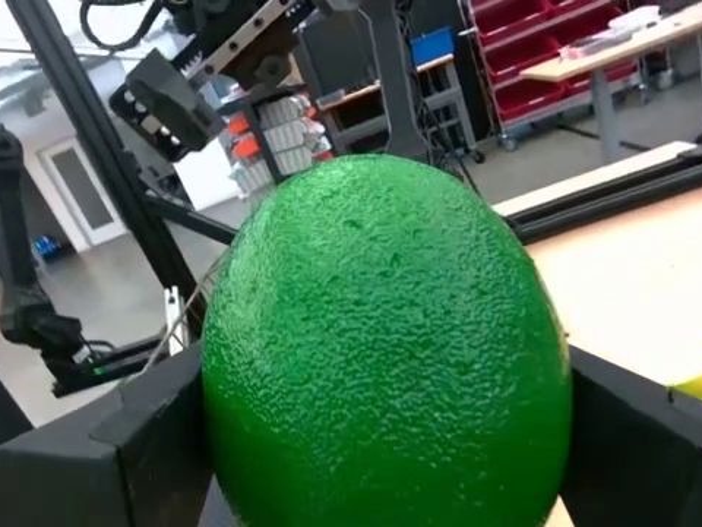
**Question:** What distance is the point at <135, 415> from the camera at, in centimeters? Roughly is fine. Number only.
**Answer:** 6

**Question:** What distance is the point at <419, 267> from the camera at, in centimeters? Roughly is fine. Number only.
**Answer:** 7

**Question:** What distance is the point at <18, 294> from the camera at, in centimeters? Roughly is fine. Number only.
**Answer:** 65

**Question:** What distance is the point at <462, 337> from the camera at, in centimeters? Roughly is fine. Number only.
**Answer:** 6

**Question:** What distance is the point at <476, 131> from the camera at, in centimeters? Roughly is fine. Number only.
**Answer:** 391

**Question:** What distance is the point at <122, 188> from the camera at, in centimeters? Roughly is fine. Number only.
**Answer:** 58

